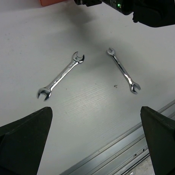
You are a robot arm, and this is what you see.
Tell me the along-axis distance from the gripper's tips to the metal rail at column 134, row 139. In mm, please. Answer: 65
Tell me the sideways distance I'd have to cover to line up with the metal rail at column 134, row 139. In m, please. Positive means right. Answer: +0.090
